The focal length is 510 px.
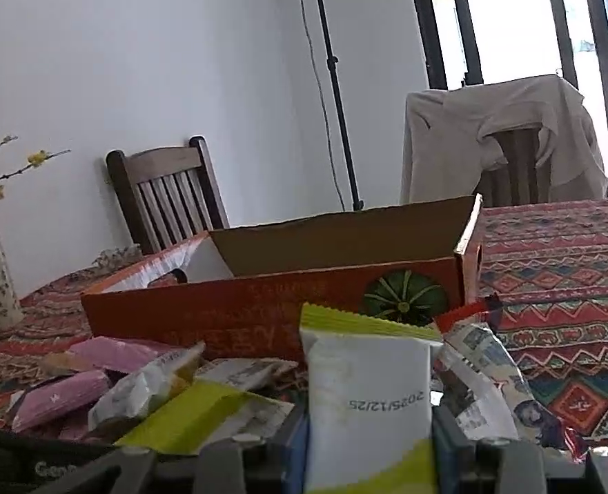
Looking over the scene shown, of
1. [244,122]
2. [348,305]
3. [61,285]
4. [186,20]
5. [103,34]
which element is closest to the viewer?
[348,305]

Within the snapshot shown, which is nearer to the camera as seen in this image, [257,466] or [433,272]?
[257,466]

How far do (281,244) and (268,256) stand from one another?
2.3 centimetres

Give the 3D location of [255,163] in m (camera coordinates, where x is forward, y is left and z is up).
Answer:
(1.828, 0.176, 0.298)

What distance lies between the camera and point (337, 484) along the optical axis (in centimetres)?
10.1

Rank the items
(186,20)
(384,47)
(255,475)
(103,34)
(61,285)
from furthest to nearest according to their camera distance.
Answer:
(384,47)
(186,20)
(103,34)
(61,285)
(255,475)

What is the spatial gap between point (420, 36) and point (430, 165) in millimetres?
955

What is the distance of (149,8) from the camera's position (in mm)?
1295

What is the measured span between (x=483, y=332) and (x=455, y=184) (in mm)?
1100

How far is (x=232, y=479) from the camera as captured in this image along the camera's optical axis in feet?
0.253

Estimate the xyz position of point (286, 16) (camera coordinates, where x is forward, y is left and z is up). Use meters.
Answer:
(2.067, 0.101, 0.999)

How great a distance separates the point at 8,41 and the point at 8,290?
53.1 centimetres

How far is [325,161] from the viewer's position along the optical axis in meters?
2.150

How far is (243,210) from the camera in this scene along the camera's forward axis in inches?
66.92

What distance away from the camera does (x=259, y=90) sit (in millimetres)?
1911

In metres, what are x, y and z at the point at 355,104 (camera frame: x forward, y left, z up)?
(2.061, -0.199, 0.590)

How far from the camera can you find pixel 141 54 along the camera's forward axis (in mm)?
1268

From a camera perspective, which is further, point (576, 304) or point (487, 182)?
point (487, 182)

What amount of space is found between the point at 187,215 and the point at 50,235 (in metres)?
0.442

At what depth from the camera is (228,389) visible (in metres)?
0.263

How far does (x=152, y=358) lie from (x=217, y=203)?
1.150m

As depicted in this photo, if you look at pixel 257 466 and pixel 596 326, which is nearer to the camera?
pixel 257 466

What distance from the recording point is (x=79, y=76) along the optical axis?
1053 mm
